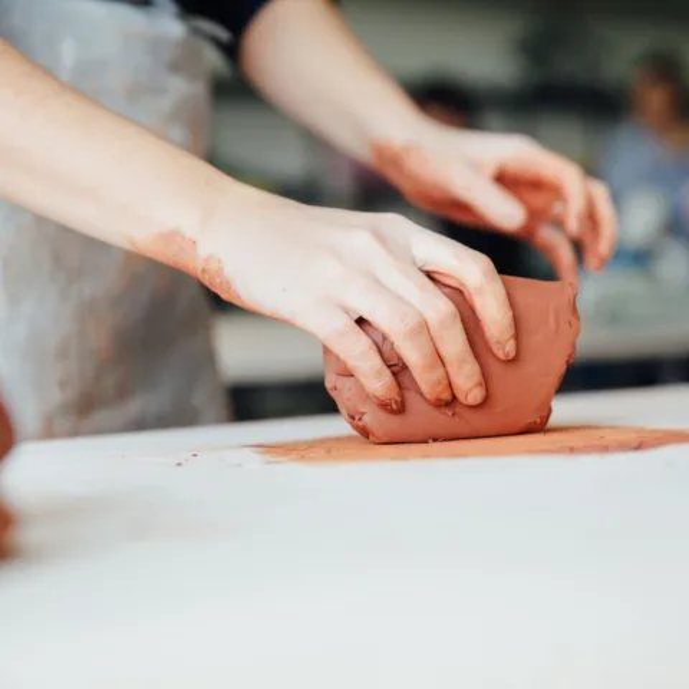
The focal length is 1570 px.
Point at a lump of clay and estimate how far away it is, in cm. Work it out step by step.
Location: (503, 378)
Edges: (350, 424), (577, 332)
Size in the image = √((577 − 350)² + (424 − 332)²) = 245 px
Real size ≈ 12.5 cm
Depth = focal length × real size ÷ size in the image = 1570 × 12.5 ÷ 245 = 80.1 cm
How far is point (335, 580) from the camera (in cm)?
59.1
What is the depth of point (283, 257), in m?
0.767
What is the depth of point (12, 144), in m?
0.782
